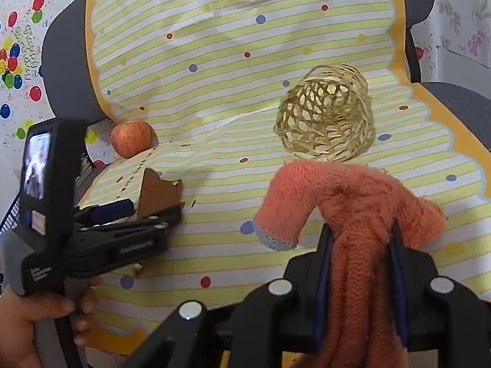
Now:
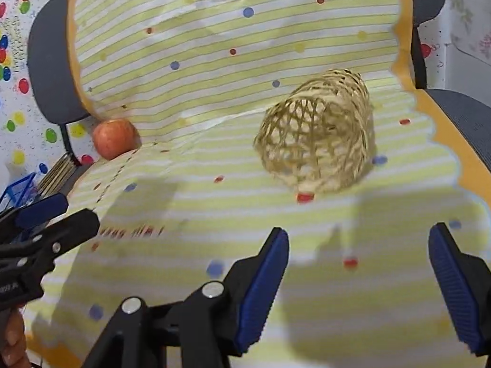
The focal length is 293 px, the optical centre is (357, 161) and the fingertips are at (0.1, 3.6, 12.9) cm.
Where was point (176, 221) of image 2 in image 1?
[206, 195]
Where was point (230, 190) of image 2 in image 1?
[255, 168]
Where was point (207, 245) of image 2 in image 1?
[237, 211]
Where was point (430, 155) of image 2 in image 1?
[426, 131]
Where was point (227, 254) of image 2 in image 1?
[257, 216]
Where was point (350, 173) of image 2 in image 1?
[359, 145]
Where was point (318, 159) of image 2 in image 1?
[330, 139]
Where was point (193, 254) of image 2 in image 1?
[225, 219]
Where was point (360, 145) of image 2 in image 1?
[365, 123]
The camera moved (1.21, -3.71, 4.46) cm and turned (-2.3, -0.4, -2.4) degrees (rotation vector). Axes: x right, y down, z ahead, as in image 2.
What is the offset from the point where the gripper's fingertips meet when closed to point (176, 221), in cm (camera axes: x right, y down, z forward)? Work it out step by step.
Same point in image 1: (206, 195)
Lens distortion: too large to triangulate
Estimated depth: about 22.3 cm
Right of the camera: about -16.2 cm
Down from the camera: about 5.3 cm
Offset = (right, down, depth) - fingertips = (-16.2, 5.3, 22.3) - (0.1, 3.6, 12.9) = (-16.3, 1.7, 9.4) cm
Between the fingers? no
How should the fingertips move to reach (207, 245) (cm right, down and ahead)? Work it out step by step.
Same point in image 1: (237, 211)
Lens distortion: too large to triangulate
Estimated depth: about 20.5 cm
Right of the camera: about -12.0 cm
Down from the camera: about 6.7 cm
Offset = (right, down, depth) - fingertips = (-12.0, 6.7, 20.5) - (0.1, 3.6, 12.9) = (-12.1, 3.1, 7.6) cm
Between the fingers? no
